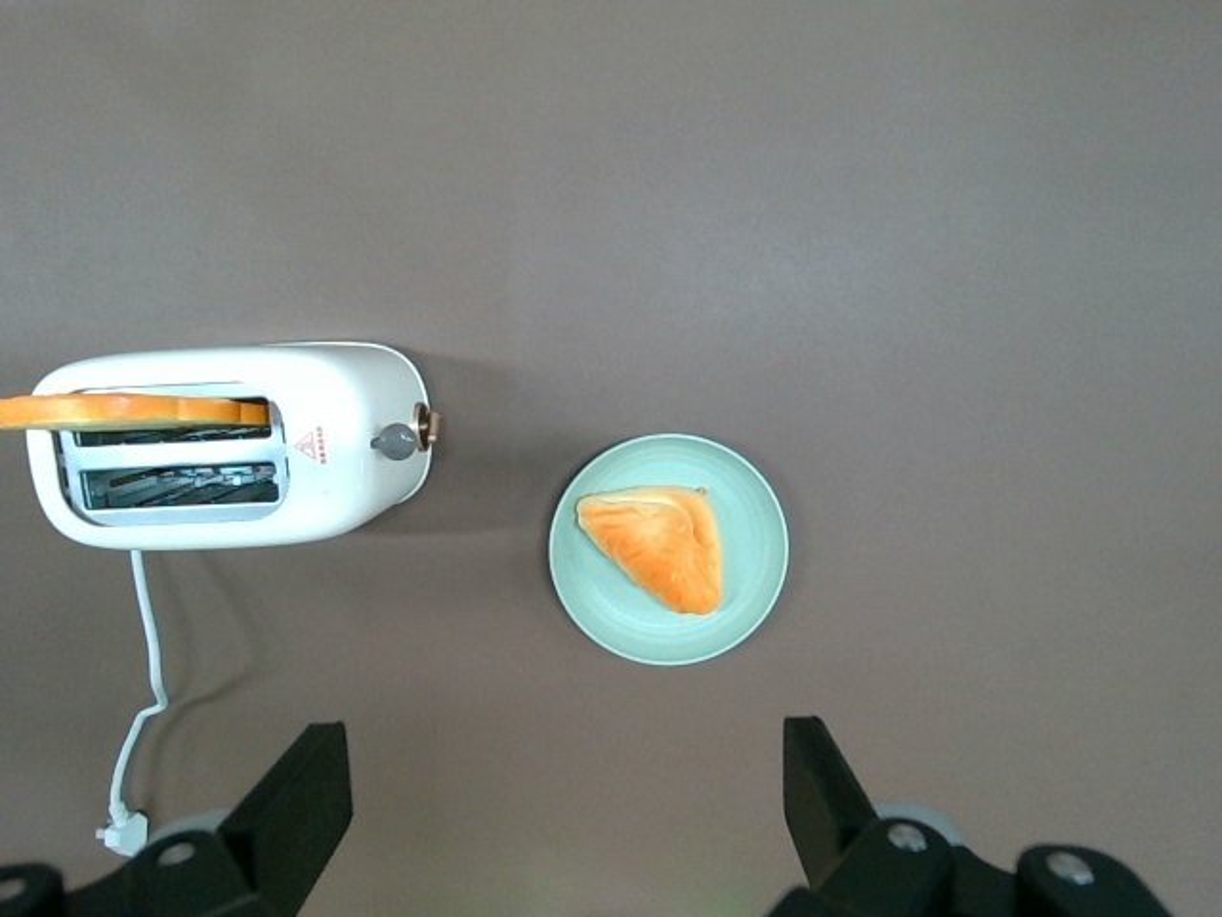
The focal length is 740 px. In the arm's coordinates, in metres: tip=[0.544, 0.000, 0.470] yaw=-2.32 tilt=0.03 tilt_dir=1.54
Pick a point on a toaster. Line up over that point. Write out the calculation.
Toaster: pixel (340, 453)
Spot straight below the gripper: (622, 443)
Error right in the image ≈ -0.175 m
Error up in the image ≈ 0.015 m
Image right, in the arm's axes = (cos(yaw), sin(yaw)) = (cos(-2.32), sin(-2.32)) = (-0.681, -0.732)
Image up, in the arm's axes = (-sin(yaw), cos(yaw)) = (0.732, -0.681)
Move = error right × image right + error up × image up = -0.175 × (-0.681, -0.732) + 0.015 × (0.732, -0.681) = (0.130, 0.118) m
New position = tip + move = (0.544, 0.000) + (0.130, 0.118) = (0.674, 0.118) m
Length of the move = √(0.130² + 0.118²) = 0.176 m
Lined up before moving (within 0.02 m)? 0.176 ≥ 0.02, so no
